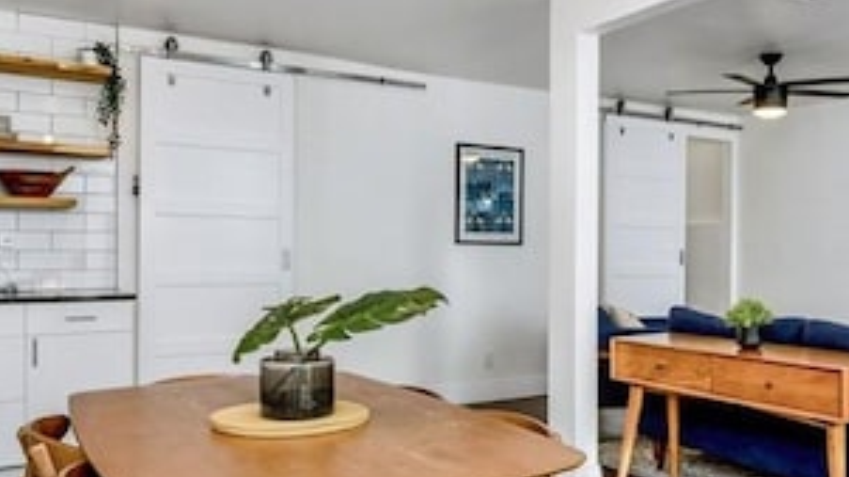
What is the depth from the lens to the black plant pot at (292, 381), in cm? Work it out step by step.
Edge pixels: (258, 386), (335, 386)
True span across the line of sight ≈ 19.2 cm
Span in pixels = 335 - 258 = 77 px
Focal length ≈ 860 px
Depth = focal length · true span / span in pixels = 860 · 19.2 / 77 = 214.4 cm
